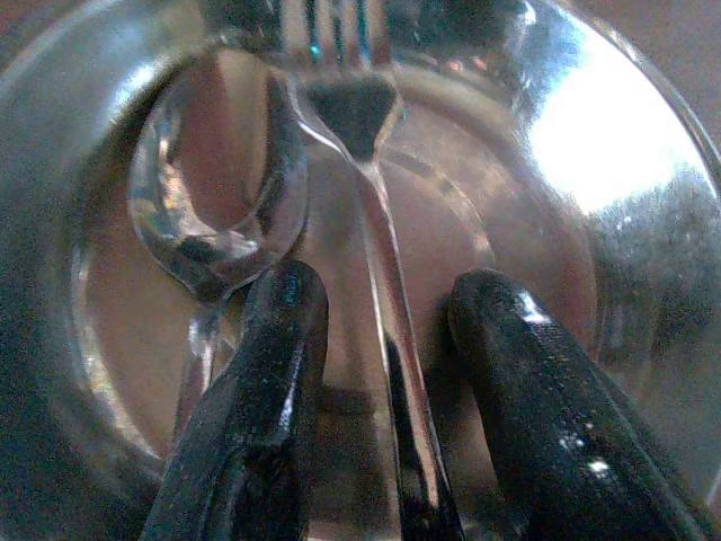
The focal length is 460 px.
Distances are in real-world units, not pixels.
Length of the straight line joining pixel 150,138 and pixel 597,183? No need to be exact. Tell me briefly. About 12 centimeters apart.
Give me the depth of pixel 597,183. No need to be exact. Tell me briefly. Somewhere near 13 centimeters.
How far away does pixel 602,55 sit from the point where this was shot? No need to be exact. Tell me briefly. I'd estimate 12 centimeters.
Give me the range from the camera to pixel 136,324. No need to be exact. Tell me briefly. That's 10 centimeters.
Guess how far pixel 208,65 is from the lens. No need to be exact. Tell me briefly. Somewhere near 11 centimeters.
Tell which is farther away: pixel 626,169 or pixel 33,520. Tell me briefly. That would be pixel 626,169.
